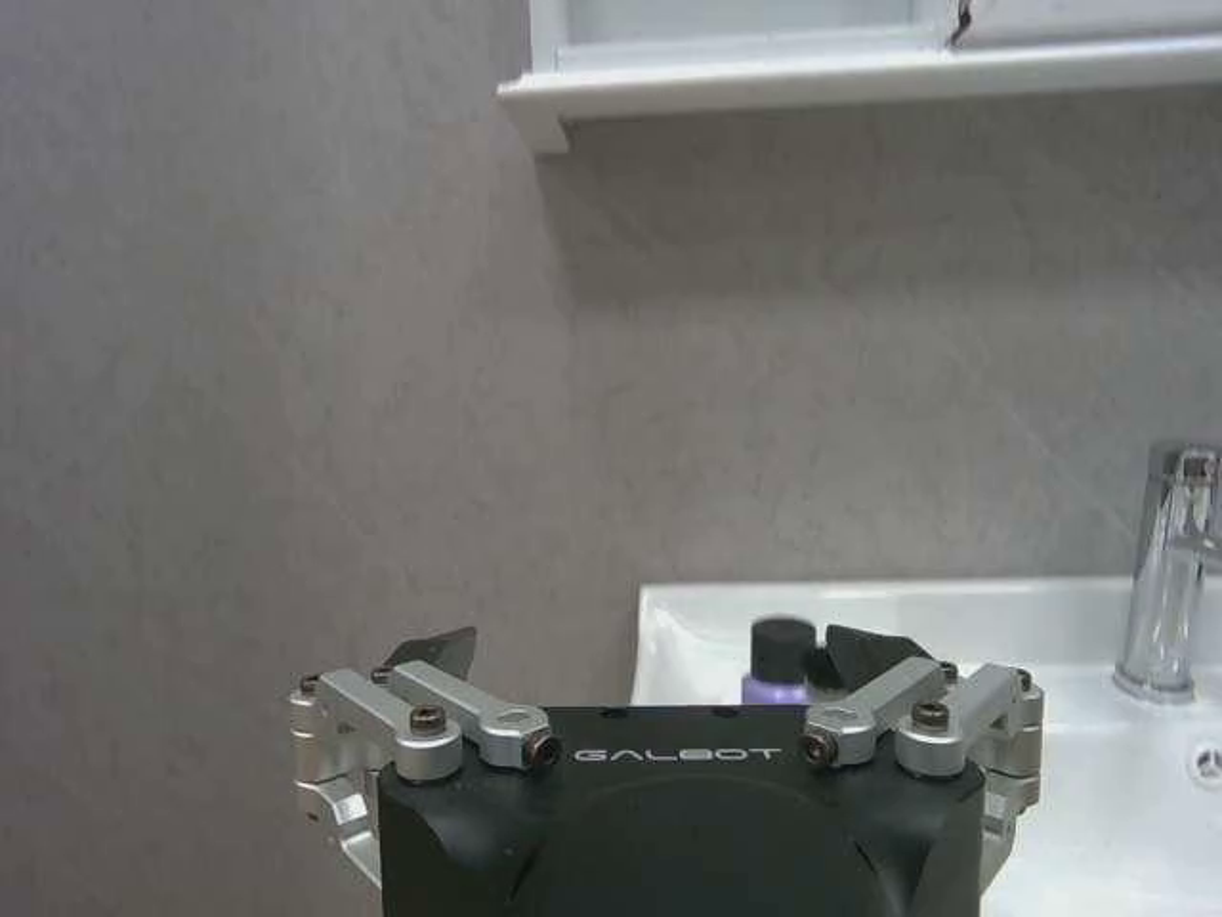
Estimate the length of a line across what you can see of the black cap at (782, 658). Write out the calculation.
True size ~ 3.7 cm
Edges: (781, 684), (784, 615)
Apparent size = sqrt((784 - 781)**2 + (684 - 615)**2) = 69 px
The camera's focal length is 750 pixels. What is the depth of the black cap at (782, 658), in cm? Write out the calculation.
Distance = focal length * true size / apparent size = 750 * 3.7 / 69 = 40.2 cm
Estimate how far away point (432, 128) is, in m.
0.626
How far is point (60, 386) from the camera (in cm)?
68.3
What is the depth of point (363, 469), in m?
0.672
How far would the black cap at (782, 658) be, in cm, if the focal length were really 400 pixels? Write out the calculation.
Distance = focal length * true size / apparent size = 400 * 3.7 / 69 = 21.4 cm
